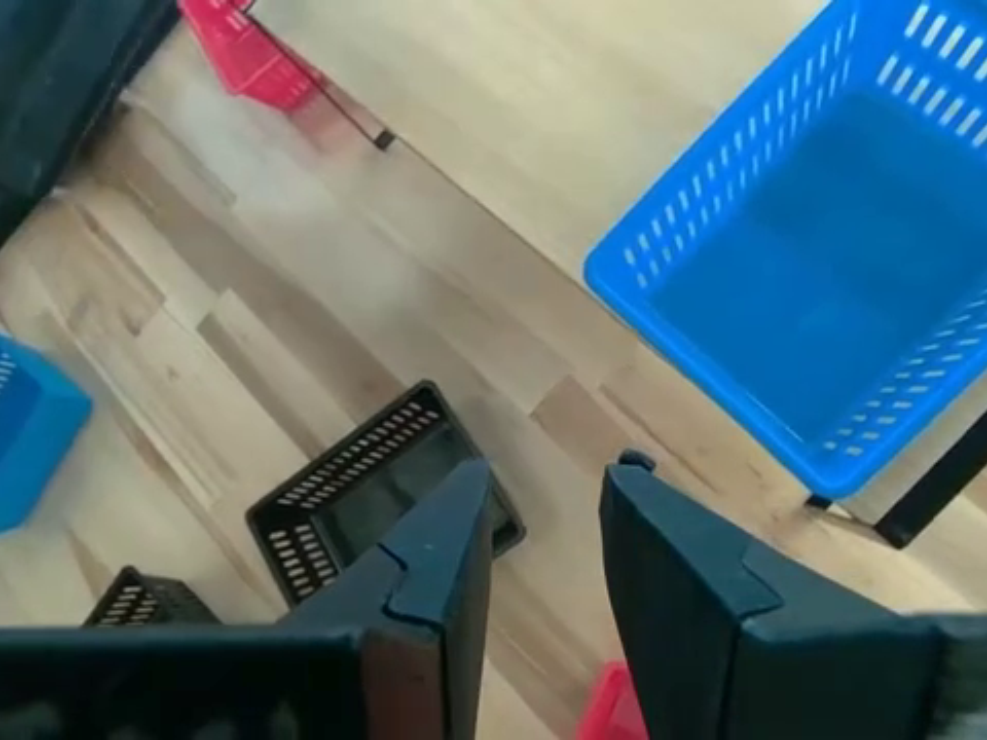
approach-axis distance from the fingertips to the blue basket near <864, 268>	16.3 cm
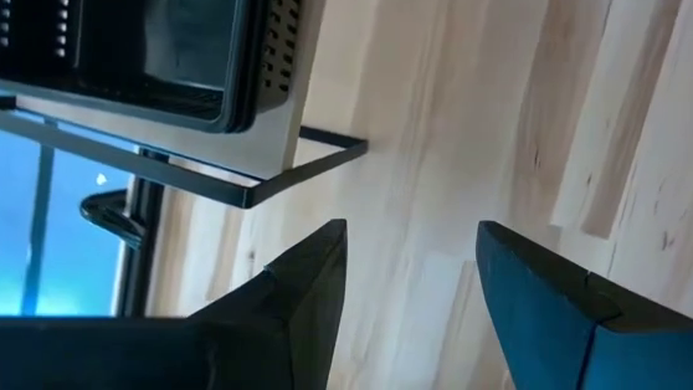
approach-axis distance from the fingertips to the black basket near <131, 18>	13.9 cm
